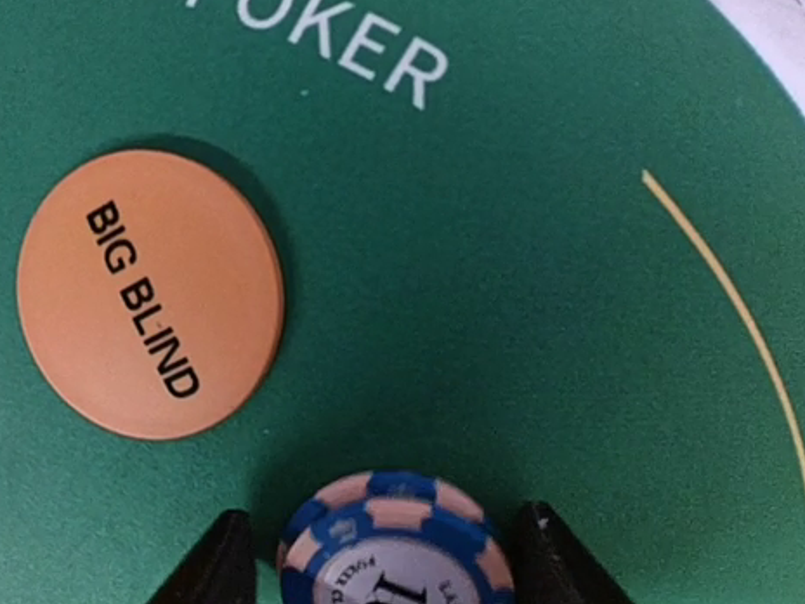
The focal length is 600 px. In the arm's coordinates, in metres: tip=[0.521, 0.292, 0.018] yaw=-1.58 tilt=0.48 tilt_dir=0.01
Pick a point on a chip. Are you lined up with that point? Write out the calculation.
Chip: pixel (391, 577)
Spot straight below the gripper: (386, 538)
Gap right in the picture ≈ 0.000 m
Gap up in the picture ≈ -0.004 m
Picture right, in the arm's axes = (cos(yaw), sin(yaw)) = (cos(-1.58), sin(-1.58)) = (-0.009, -1.000)
Picture up, in the arm's axes = (-sin(yaw), cos(yaw)) = (1.000, -0.009)
Move = gap right × picture right + gap up × picture up = 0.000 × (-0.009, -1.000) + (-0.004) × (1.000, -0.009) = (-0.004, 0.000) m
New position = tip + move = (0.521, 0.292) + (-0.004, 0.000) = (0.517, 0.292) m
Distance to move = √((-0.004)² + 0.000²) = 0.004 m
Lined up (within 0.02 m)? 0.004 < 0.02, so yes
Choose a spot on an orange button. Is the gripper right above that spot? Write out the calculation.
Orange button: pixel (148, 278)
Spot straight below the gripper: (386, 538)
Gap right in the picture ≈ -0.039 m
Gap up in the picture ≈ 0.045 m
Picture right, in the arm's axes = (cos(yaw), sin(yaw)) = (cos(-1.58), sin(-1.58)) = (-0.009, -1.000)
Picture up, in the arm's axes = (-sin(yaw), cos(yaw)) = (1.000, -0.009)
Move = gap right × picture right + gap up × picture up = -0.039 × (-0.009, -1.000) + 0.045 × (1.000, -0.009) = (0.045, 0.039) m
New position = tip + move = (0.521, 0.292) + (0.045, 0.039) = (0.566, 0.331) m
Distance to move = √(0.045² + 0.039²) = 0.060 m
Lined up (within 0.02 m)? 0.060 ≥ 0.02, so no
